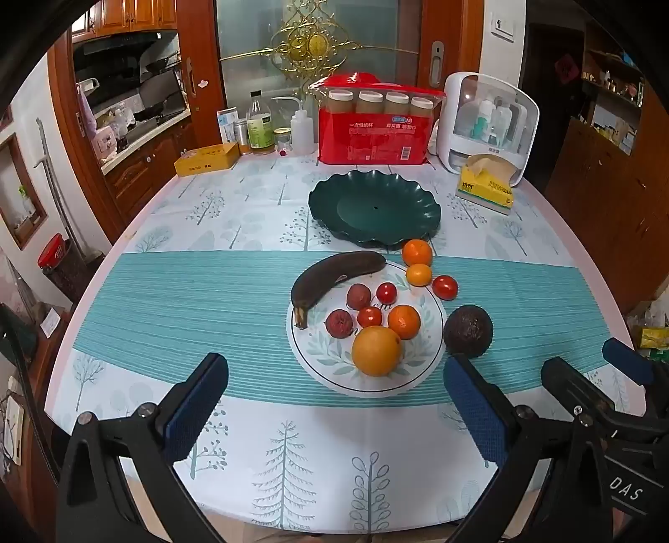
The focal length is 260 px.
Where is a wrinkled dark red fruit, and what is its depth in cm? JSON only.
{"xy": [338, 323], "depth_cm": 28.3}
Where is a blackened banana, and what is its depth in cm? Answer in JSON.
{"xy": [317, 280], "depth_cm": 32.1}
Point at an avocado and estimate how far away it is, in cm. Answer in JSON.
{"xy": [468, 328], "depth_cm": 24.6}
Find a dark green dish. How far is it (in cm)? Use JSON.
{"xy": [363, 206], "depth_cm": 46.3}
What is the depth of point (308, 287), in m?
0.314
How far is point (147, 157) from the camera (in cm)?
118.5
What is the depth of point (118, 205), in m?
1.000
